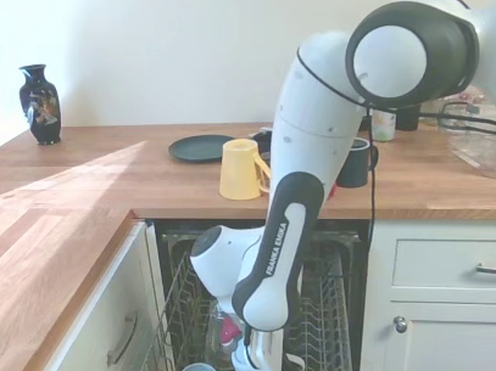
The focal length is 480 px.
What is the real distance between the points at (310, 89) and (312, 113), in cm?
3.0
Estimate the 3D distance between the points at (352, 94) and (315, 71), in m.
0.054
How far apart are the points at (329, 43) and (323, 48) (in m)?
0.009
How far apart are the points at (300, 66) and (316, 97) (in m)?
0.048
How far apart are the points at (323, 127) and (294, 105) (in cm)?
4.7
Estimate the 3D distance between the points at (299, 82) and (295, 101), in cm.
2.5
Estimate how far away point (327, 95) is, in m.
0.586
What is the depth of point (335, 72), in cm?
57.5
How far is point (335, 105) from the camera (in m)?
0.589
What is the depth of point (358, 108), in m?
0.601
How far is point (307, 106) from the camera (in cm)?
60.1
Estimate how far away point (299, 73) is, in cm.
60.6
